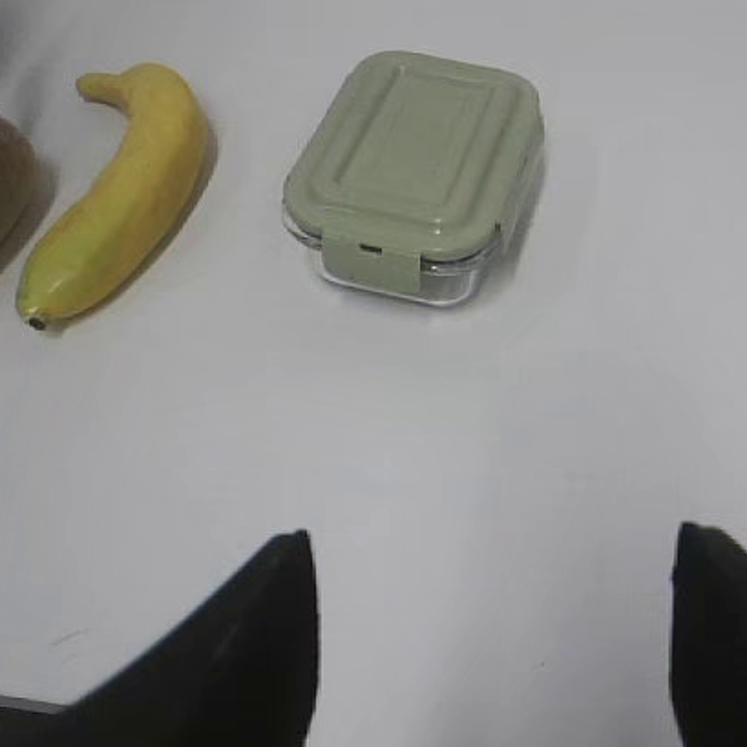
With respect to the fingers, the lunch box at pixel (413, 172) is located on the left.
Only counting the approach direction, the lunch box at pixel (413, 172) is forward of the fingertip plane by 33.3 cm.
